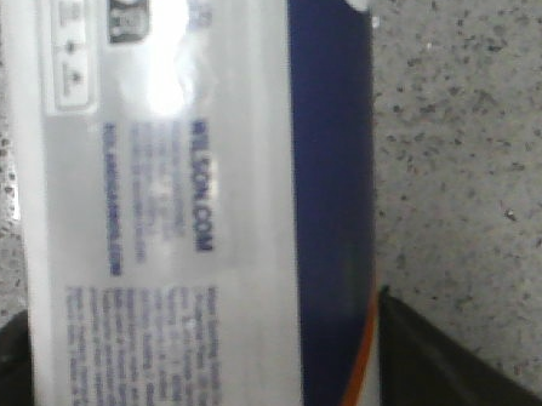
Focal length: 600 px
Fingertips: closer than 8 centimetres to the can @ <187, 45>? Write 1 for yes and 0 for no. 1
